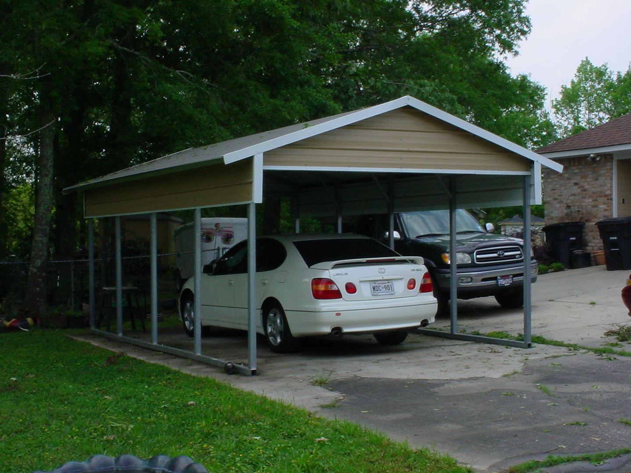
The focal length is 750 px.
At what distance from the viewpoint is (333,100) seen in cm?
1984

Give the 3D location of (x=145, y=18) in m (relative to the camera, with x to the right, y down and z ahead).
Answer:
(-3.39, -4.35, 14.85)

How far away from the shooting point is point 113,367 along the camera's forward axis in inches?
354

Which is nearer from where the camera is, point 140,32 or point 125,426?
point 125,426

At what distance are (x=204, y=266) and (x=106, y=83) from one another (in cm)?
827

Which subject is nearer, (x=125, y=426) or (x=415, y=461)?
(x=415, y=461)

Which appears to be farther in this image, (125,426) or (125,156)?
(125,156)

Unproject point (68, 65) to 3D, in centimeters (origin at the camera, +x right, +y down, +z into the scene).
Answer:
(-480, -333, 1449)

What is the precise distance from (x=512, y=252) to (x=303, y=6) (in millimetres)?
7968

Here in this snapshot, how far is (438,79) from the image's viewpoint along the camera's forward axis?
2378 centimetres

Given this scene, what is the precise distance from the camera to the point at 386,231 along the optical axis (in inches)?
560

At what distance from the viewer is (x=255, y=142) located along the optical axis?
9102 millimetres

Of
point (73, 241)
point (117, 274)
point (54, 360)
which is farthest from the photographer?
point (73, 241)

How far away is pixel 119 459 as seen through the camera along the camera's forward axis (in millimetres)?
2400

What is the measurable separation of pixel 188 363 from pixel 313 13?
10977 mm

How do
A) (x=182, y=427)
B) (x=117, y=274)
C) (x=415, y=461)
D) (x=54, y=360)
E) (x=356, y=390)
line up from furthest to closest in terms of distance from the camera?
(x=117, y=274)
(x=54, y=360)
(x=356, y=390)
(x=182, y=427)
(x=415, y=461)

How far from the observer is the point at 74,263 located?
50.3ft

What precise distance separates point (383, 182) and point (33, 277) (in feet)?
22.9

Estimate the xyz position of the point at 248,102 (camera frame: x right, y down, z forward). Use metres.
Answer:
(-1.44, -2.89, 16.03)

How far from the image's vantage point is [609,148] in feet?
63.7

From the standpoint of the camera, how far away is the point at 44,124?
47.9 ft

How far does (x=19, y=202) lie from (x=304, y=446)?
22852 millimetres

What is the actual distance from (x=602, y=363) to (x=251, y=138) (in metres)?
5.42
